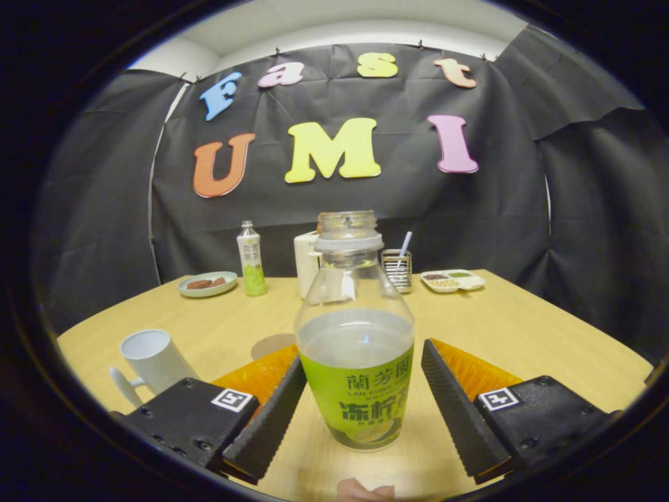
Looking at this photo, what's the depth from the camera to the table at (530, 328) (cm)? 23.3cm
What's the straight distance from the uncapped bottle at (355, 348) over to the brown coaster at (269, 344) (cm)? 27.8cm
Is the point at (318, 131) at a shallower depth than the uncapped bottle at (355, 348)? No
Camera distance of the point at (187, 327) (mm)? 353mm
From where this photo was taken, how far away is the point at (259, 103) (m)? 0.742m
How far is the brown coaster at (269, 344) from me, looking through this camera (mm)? 316mm
